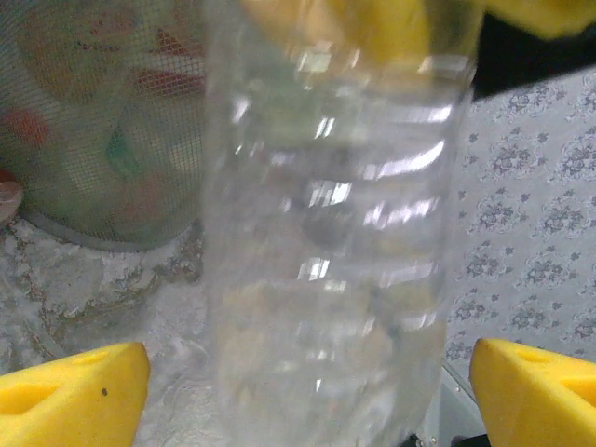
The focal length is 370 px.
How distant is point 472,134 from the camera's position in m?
0.520

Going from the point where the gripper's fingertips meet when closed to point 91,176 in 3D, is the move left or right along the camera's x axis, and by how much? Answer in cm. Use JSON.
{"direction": "left", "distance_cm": 16.0}

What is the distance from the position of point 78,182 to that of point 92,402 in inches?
9.89

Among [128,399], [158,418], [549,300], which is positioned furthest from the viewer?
[549,300]

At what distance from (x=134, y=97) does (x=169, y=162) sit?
55mm

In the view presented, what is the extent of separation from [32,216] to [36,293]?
65 mm

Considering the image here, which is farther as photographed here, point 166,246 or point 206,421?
point 166,246

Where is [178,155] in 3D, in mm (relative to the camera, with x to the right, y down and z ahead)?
(-92, -50, 270)

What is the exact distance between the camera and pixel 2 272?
0.886 feet

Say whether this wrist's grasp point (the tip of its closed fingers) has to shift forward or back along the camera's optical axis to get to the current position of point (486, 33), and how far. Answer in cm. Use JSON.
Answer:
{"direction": "forward", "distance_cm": 1.9}

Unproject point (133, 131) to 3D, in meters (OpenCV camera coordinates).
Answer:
(-0.116, -0.063, 0.249)

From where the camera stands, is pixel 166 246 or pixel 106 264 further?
pixel 166 246

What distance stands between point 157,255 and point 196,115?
18.3 centimetres

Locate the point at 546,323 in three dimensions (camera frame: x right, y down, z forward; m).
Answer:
(0.388, 0.159, 0.576)

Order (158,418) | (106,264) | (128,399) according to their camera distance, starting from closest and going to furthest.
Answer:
(128,399) → (158,418) → (106,264)

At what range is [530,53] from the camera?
10.2 cm

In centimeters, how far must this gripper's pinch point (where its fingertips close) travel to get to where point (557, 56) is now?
10.2

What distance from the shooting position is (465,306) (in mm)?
616

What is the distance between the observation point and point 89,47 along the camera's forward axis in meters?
0.212

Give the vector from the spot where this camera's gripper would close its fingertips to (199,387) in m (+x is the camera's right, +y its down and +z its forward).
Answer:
(-0.093, 0.111, 0.230)

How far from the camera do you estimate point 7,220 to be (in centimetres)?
28.0

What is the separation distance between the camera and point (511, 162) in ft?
1.678

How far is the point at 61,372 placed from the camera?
0.073 m

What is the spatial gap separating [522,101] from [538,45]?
46.2cm

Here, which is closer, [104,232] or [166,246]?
[104,232]

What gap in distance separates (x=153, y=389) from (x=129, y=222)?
140 mm

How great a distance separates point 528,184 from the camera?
0.513 m
